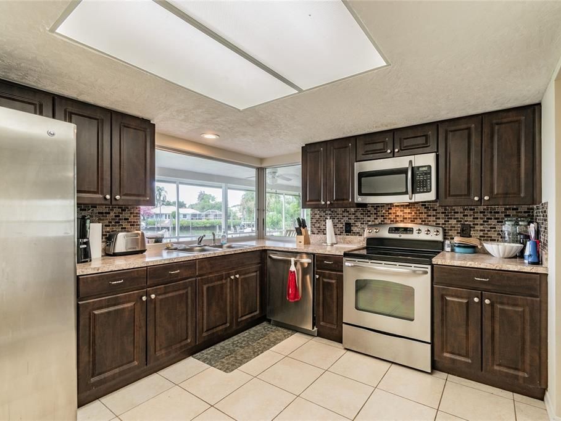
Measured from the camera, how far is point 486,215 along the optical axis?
2.70m

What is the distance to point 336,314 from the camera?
9.59 feet

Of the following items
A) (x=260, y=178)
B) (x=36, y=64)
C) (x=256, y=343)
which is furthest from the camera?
(x=260, y=178)

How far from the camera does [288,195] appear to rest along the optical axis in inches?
170

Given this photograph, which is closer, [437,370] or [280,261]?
[437,370]

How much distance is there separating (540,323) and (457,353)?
618mm

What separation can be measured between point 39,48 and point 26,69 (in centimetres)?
34

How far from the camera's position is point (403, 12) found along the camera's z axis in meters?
1.26

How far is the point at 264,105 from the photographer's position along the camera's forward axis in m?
2.36

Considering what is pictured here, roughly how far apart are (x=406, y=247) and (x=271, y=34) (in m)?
2.48

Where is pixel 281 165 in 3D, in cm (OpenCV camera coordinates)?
(2, -67, 431)

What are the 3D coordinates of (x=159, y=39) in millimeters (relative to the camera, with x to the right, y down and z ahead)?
(-610, -870, 1516)

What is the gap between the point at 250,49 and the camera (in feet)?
5.20

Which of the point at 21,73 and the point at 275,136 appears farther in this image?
the point at 275,136

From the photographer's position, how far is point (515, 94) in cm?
207

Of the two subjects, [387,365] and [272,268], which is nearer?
[387,365]

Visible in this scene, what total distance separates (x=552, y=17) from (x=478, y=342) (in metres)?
2.10

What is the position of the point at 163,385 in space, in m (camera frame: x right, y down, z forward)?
(-0.88, 1.32, 2.25)

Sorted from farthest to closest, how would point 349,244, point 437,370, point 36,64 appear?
1. point 349,244
2. point 437,370
3. point 36,64

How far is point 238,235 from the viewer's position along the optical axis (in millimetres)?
4283

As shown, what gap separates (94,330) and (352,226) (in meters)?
2.69

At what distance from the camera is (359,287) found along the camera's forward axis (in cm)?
274

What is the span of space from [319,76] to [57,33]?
140 centimetres
